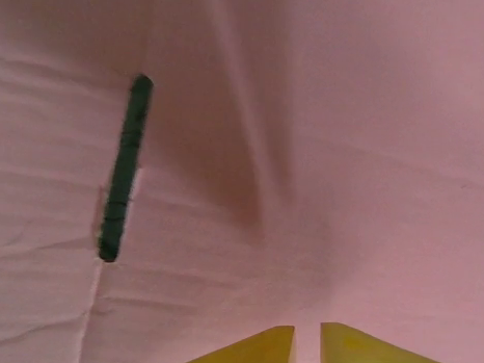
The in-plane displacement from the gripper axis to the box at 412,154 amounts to 3 cm right and 3 cm up.
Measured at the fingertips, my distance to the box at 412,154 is 6 cm.
